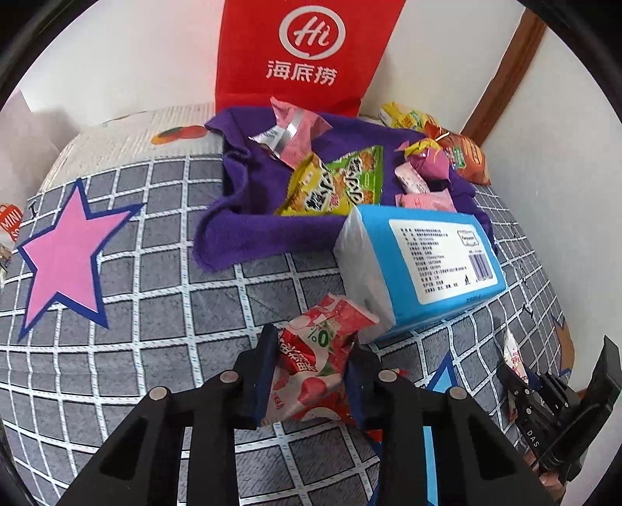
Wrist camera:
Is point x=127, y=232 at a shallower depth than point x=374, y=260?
no

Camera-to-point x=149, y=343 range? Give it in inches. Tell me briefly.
Somewhere near 5.2 inches.

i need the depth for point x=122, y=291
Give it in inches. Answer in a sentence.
That's 5.7 inches.

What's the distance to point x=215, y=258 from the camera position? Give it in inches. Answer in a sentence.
That's 6.7 inches.

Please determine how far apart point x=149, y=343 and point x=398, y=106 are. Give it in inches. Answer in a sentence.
The distance is about 21.2 inches.

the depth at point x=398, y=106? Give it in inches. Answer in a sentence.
The depth is 14.7 inches.

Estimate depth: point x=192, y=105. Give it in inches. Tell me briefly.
12.2 inches or so.

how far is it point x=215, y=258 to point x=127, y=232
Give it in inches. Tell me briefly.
3.8 inches

